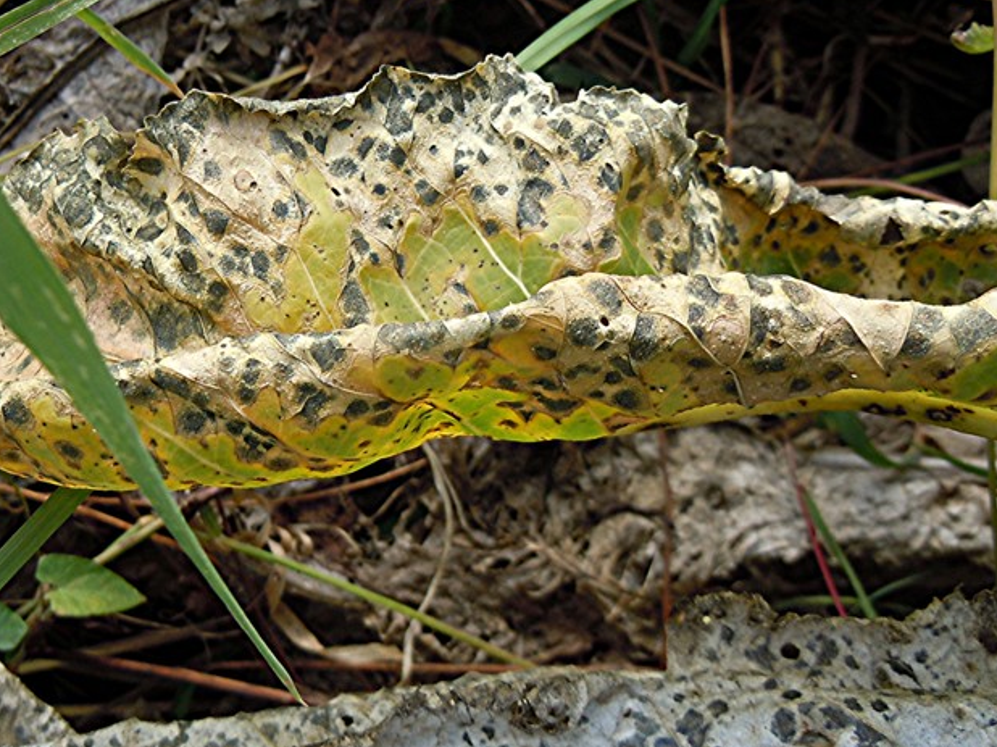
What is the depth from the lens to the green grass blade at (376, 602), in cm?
42.0
